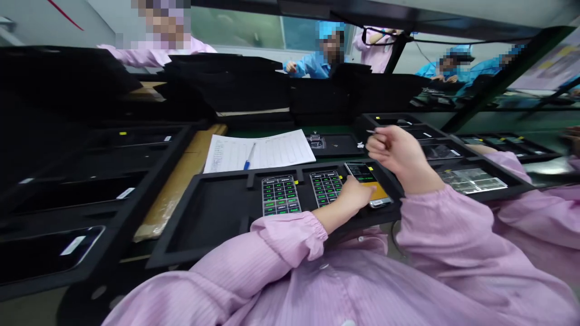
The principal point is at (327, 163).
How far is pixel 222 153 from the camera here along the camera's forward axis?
436 millimetres

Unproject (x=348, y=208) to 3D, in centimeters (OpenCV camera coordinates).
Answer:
(3.3, 9.2, 22.3)

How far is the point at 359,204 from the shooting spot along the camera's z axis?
0.232 meters

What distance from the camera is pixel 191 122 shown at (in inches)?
18.20

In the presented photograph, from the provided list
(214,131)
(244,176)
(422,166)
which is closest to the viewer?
(422,166)

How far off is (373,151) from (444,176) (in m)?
0.234

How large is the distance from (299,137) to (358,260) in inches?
17.81

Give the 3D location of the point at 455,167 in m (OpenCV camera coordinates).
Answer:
(0.335, 0.015, 0.377)

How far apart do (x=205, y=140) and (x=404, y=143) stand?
0.572m

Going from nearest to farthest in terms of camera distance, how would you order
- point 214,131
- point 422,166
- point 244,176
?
point 422,166
point 244,176
point 214,131

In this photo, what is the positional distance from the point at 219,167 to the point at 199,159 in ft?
0.198

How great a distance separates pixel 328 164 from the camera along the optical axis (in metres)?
0.409

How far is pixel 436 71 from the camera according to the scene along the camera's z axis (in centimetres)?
137.0

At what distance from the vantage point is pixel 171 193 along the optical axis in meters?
0.316

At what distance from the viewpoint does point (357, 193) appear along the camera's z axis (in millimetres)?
244

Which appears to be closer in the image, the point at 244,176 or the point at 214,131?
the point at 244,176

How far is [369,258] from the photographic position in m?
0.269

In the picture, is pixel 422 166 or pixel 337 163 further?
pixel 337 163

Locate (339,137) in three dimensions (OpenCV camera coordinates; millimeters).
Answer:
(46, -131, 560)

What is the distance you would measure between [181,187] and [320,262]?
36.6cm

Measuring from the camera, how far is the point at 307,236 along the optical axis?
0.593 feet

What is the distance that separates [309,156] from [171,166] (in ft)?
1.137
